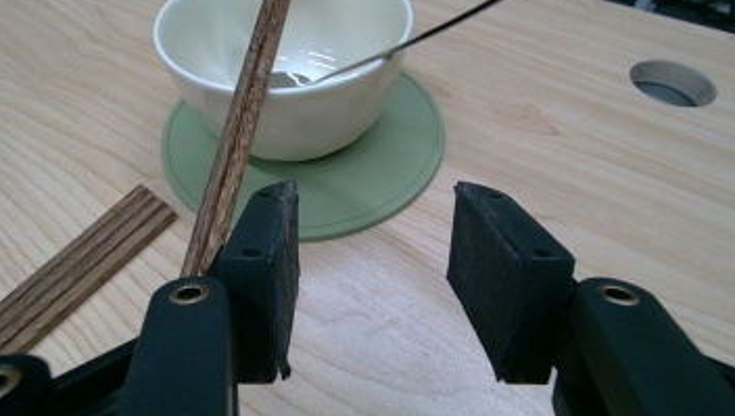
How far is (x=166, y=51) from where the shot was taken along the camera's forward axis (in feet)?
0.649

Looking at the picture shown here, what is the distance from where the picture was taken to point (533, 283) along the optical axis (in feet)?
0.243

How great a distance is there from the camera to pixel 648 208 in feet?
0.768

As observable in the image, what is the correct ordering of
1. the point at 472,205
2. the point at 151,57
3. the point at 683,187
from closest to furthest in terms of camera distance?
the point at 472,205, the point at 683,187, the point at 151,57

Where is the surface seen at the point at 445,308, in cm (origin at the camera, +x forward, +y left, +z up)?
(19.5, -3.3, -4.3)

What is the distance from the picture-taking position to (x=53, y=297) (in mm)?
186

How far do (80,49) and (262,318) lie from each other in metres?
0.332

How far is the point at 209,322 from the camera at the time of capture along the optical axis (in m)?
0.062

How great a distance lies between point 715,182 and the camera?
0.246m

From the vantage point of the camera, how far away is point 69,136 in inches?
10.03

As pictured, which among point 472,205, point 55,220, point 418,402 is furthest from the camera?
point 55,220

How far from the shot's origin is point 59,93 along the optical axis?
0.919 ft

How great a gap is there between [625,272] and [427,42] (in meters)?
0.199

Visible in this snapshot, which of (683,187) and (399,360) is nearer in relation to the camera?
(399,360)

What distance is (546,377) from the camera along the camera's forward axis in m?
0.080

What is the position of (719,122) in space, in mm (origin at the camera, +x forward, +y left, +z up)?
(278, -206, 50)

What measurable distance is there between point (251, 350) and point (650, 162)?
253 millimetres

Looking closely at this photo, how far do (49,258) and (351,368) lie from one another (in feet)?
0.495

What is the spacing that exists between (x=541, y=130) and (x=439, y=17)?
0.439ft

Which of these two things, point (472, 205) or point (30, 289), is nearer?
point (472, 205)

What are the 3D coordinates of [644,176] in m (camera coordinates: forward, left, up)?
(0.248, -0.146, 0.017)

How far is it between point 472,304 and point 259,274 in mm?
45

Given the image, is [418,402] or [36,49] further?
[36,49]
